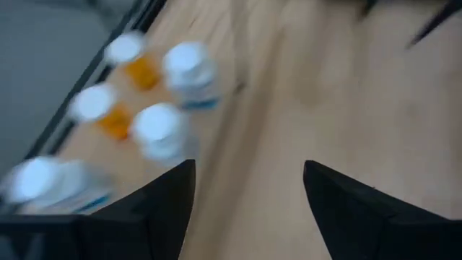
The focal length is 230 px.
Q: Measure the width of the white bottle at column 190, row 68 from the image. Roughly is fine.
A: 6 centimeters
Q: How far back from the lens is the white bottle at column 190, row 68? Roughly is fine.
A: 24 centimeters
Q: Checking: how far is the white cap at column 94, row 101 from my camera right now? Roughly is fine.
A: 25 centimeters
